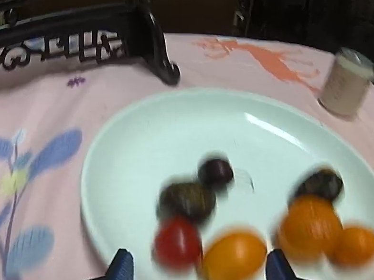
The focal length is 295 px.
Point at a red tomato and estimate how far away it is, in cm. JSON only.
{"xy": [178, 241], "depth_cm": 16.8}
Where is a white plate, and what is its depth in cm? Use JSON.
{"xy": [198, 125], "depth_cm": 28.8}
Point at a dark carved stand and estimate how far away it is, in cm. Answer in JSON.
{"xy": [22, 63], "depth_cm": 28.9}
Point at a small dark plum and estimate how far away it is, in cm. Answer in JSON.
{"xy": [215, 171], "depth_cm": 22.2}
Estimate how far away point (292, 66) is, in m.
0.485
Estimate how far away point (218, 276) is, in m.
0.164
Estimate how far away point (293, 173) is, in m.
0.271
